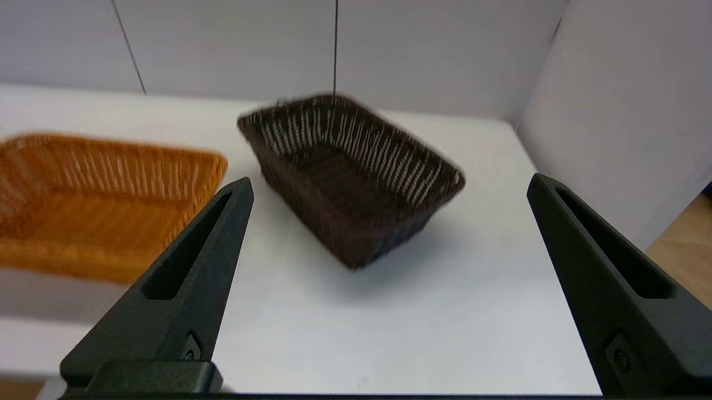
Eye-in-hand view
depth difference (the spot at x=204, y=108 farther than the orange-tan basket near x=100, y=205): 23.6 cm.
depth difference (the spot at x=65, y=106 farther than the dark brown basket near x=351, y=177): 13.3 cm.
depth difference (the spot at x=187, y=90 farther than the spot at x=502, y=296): 32.4 cm.
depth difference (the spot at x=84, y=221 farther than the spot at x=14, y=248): 11.7 cm.
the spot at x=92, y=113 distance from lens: 68.1 cm.
